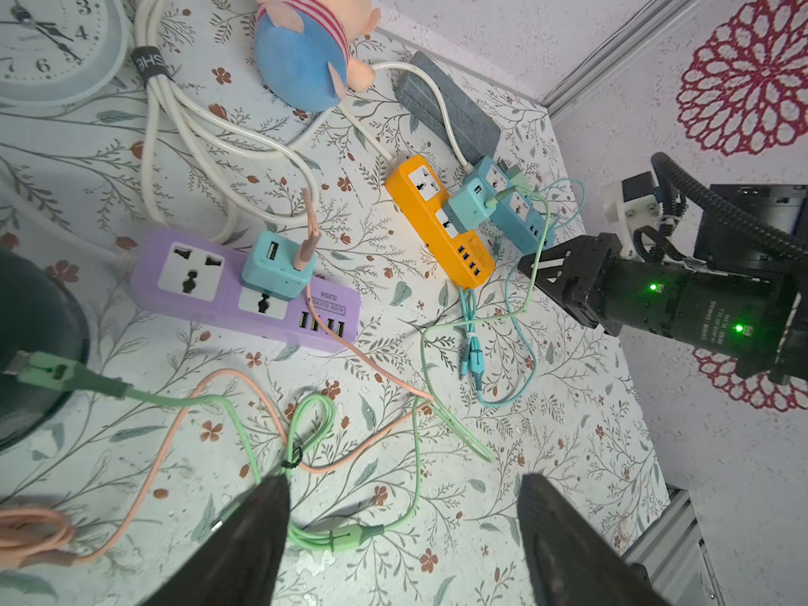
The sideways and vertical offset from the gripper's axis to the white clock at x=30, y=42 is 9 in to the left and 5 in up.
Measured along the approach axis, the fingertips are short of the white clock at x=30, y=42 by 7 in.
